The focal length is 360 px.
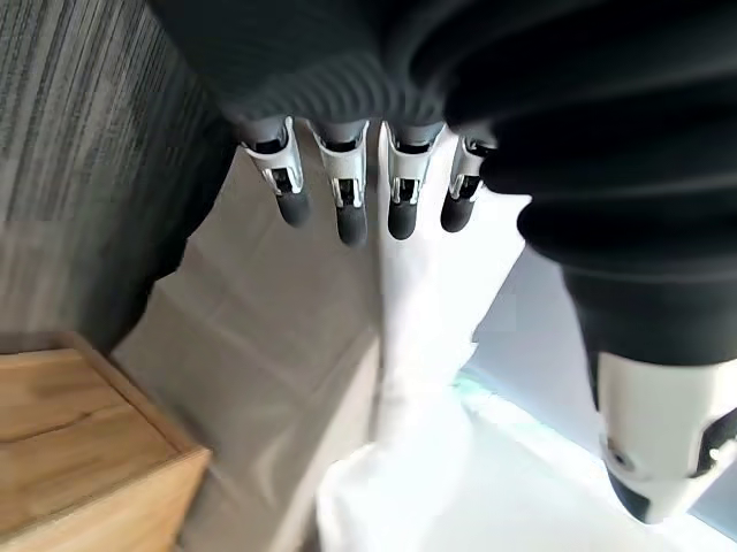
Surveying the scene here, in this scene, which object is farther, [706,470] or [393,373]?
[393,373]

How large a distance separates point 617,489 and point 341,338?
0.462 m

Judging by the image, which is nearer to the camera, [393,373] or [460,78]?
[460,78]

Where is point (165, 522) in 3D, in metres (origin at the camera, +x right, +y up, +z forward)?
(-0.378, -0.406, 0.648)

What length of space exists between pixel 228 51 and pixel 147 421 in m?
0.731

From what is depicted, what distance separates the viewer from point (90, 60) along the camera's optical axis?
523 millimetres

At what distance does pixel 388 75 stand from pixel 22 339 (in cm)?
89.9

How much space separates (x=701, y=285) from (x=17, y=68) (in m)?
0.731

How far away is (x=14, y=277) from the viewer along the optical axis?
0.605 meters

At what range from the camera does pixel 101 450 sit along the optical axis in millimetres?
552

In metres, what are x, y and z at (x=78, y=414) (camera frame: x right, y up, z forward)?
(-0.480, -0.191, 0.584)

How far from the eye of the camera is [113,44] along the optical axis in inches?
20.99

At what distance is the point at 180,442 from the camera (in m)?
0.635

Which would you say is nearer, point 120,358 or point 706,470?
point 706,470

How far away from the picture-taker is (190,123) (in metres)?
0.687

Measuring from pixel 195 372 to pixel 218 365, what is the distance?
58mm

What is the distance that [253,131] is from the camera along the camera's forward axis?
0.095 metres

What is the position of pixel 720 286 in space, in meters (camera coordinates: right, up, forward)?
(0.059, 0.002, 0.061)

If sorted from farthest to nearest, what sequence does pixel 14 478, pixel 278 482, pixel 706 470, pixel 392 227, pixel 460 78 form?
pixel 278 482 > pixel 14 478 > pixel 392 227 > pixel 706 470 > pixel 460 78

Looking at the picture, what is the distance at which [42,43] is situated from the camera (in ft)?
1.544

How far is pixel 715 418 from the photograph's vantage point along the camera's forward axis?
76mm

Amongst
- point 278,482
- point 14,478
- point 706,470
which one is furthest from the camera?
point 278,482

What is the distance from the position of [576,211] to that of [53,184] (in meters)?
0.768
